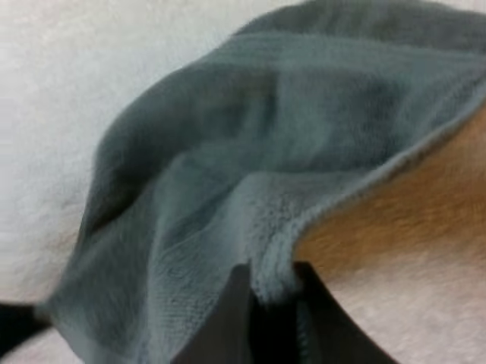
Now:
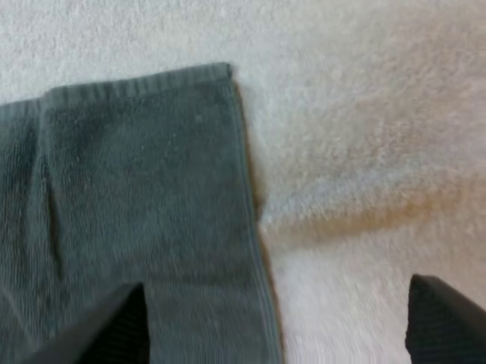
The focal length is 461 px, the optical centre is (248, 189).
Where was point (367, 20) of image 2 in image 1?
out of view
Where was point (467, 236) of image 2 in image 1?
out of view
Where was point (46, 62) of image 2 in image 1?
[123, 40]
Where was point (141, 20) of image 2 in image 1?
out of view
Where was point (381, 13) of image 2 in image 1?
out of view
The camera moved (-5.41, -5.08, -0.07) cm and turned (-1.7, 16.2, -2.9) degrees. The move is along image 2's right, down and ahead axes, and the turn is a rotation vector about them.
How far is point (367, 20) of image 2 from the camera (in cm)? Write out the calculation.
Match in image 1: out of view, so can't triangulate
Depth by eye ≈ 32.1 cm
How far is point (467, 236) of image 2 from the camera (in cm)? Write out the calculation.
Match in image 1: out of view, so can't triangulate
Depth by eye ≈ 30.3 cm
